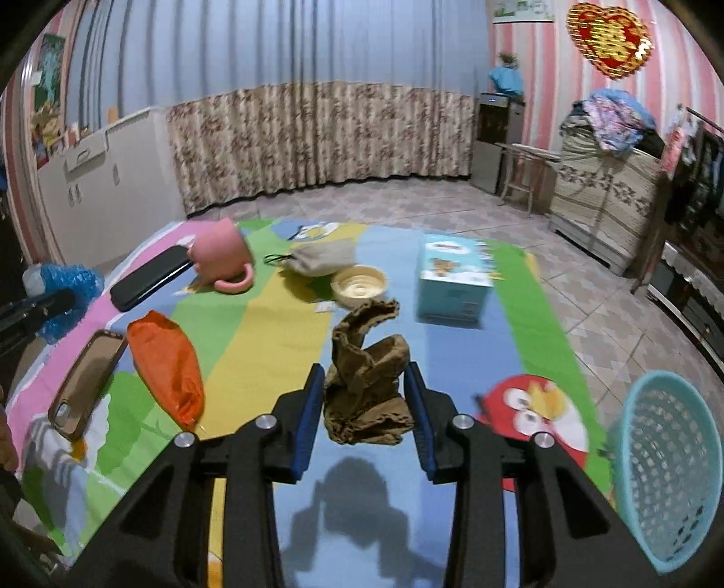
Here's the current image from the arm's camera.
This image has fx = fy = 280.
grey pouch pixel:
(321, 258)
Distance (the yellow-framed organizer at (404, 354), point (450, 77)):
No yellow-framed organizer visible
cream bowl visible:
YES
